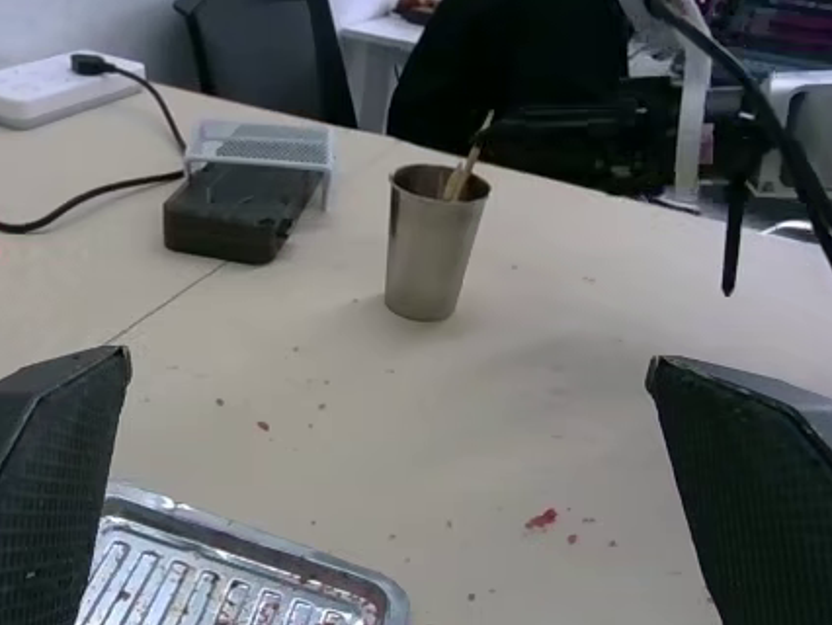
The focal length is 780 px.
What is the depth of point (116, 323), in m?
0.448
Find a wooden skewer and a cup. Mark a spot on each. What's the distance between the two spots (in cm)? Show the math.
Wooden skewer: pixel (457, 180), depth ≈ 47.4 cm
Cup: pixel (430, 229), depth ≈ 45.8 cm
Offset in the image plane ≈ 3.7 cm
Depth offset = 47.4 − 45.8 = 1.6 cm
Total distance = √(offset in the image plane² + depth offset²) = √(3.7² + 1.6²) = 4.0 cm
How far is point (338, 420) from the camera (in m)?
0.390
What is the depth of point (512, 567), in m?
0.318
